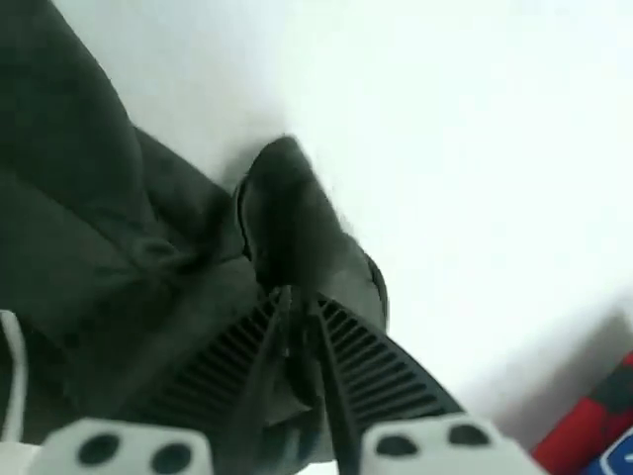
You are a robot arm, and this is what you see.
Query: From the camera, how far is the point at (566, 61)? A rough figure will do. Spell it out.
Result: Eighteen centimetres.
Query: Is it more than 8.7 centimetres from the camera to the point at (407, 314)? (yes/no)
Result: Yes.
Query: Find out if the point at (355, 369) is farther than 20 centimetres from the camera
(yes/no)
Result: No.
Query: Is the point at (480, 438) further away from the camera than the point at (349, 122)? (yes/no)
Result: No.
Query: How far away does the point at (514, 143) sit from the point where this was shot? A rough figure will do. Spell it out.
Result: Nineteen centimetres.
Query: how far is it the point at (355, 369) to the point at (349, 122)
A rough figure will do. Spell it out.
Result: Eleven centimetres.
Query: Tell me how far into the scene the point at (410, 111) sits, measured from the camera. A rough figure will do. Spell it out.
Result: Eighteen centimetres.
